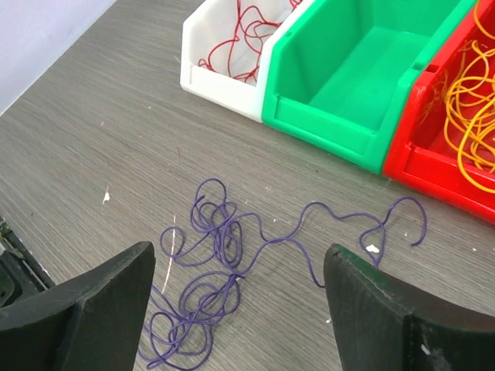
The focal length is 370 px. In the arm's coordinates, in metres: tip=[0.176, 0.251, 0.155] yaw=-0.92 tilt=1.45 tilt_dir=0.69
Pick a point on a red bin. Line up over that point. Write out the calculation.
Red bin: at (481, 181)
Spot straight below the gripper: (307, 332)
Offset right in the image ≈ 0.126 m
Offset up in the image ≈ 0.068 m
Image right, in the arm's axes = (cos(yaw), sin(yaw)) = (cos(-0.92), sin(-0.92)) = (0.606, -0.796)
Image up, in the arm's axes = (-sin(yaw), cos(yaw)) = (0.796, 0.606)
Move = offset right × image right + offset up × image up = 0.126 × (0.606, -0.796) + 0.068 × (0.796, 0.606) = (0.130, -0.059) m
Target = tip + move = (0.176, 0.251) + (0.130, -0.059) = (0.306, 0.192) m
Length of the move = √(0.130² + (-0.059)²) = 0.143 m
Lined up already (within 0.02 m)? 0.143 ≥ 0.02, so no
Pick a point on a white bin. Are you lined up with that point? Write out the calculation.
White bin: at (223, 80)
Spot straight below the gripper: (307, 332)
Offset right in the image ≈ -0.049 m
Offset up in the image ≈ 0.233 m
Image right, in the arm's axes = (cos(yaw), sin(yaw)) = (cos(-0.92), sin(-0.92)) = (0.606, -0.796)
Image up, in the arm's axes = (-sin(yaw), cos(yaw)) = (0.796, 0.606)
Move = offset right × image right + offset up × image up = -0.049 × (0.606, -0.796) + 0.233 × (0.796, 0.606) = (0.156, 0.180) m
Target = tip + move = (0.176, 0.251) + (0.156, 0.180) = (0.332, 0.431) m
Length of the move = √(0.156² + 0.180²) = 0.238 m
Lined up (within 0.02 m)? 0.238 ≥ 0.02, so no
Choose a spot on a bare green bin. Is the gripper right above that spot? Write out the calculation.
Bare green bin: at (347, 94)
Spot straight below the gripper: (307, 332)
Offset right in the image ≈ 0.063 m
Offset up in the image ≈ 0.216 m
Image right, in the arm's axes = (cos(yaw), sin(yaw)) = (cos(-0.92), sin(-0.92)) = (0.606, -0.796)
Image up, in the arm's axes = (-sin(yaw), cos(yaw)) = (0.796, 0.606)
Move = offset right × image right + offset up × image up = 0.063 × (0.606, -0.796) + 0.216 × (0.796, 0.606) = (0.210, 0.081) m
Target = tip + move = (0.176, 0.251) + (0.210, 0.081) = (0.386, 0.332) m
Length of the move = √(0.210² + 0.081²) = 0.225 m
Lined up (within 0.02 m)? 0.225 ≥ 0.02, so no
